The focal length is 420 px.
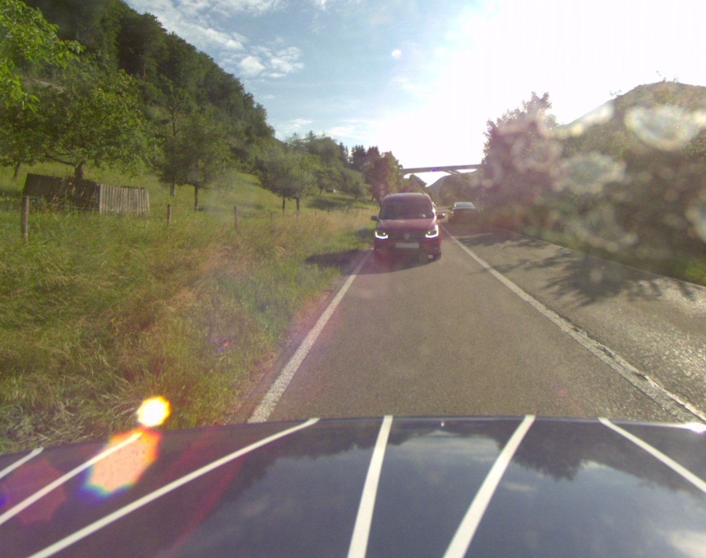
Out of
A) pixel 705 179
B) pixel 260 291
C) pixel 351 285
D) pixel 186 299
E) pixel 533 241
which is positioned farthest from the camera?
pixel 533 241

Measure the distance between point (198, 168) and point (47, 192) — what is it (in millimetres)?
9214

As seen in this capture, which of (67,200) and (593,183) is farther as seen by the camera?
(593,183)

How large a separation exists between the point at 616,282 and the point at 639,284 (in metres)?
0.37

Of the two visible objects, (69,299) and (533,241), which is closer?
(69,299)

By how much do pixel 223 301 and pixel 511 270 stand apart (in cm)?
621

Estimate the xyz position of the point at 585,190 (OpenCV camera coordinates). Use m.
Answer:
(11.72, -4.36, 19.65)

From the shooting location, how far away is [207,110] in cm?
2074

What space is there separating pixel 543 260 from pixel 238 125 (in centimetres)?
5662

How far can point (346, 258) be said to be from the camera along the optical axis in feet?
38.9

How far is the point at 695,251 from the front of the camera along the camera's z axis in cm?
1030

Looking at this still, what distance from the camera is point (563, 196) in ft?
65.7

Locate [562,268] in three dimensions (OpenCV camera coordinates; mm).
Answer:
(4794, -231, 9264)

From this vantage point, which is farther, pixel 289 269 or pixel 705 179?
pixel 705 179

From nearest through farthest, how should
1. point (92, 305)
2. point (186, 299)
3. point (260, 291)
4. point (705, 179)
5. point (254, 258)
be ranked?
point (92, 305)
point (186, 299)
point (260, 291)
point (254, 258)
point (705, 179)

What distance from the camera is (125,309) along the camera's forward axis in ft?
18.8

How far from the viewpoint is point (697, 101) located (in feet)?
49.8

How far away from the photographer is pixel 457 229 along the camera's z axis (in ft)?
73.1

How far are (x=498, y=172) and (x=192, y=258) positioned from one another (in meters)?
23.4

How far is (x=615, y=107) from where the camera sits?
1748 centimetres

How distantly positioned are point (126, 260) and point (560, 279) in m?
7.96

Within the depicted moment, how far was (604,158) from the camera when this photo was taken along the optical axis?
20.4 meters

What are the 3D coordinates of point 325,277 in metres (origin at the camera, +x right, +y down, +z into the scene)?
(-0.53, -0.07, 8.96)
